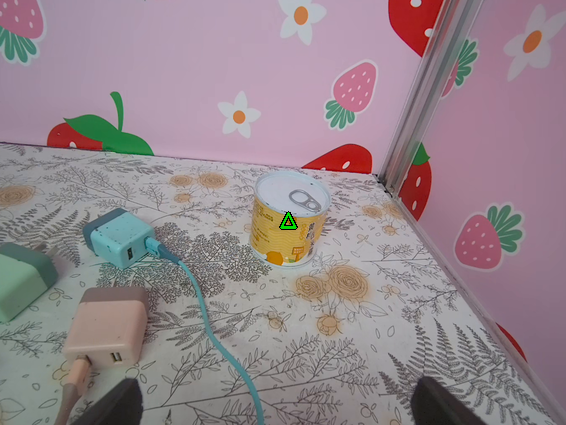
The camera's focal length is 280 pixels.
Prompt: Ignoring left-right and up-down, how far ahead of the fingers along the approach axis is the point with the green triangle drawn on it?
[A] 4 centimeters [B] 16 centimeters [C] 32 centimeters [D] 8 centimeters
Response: [B]

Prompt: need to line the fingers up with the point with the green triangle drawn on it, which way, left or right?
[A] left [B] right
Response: [B]

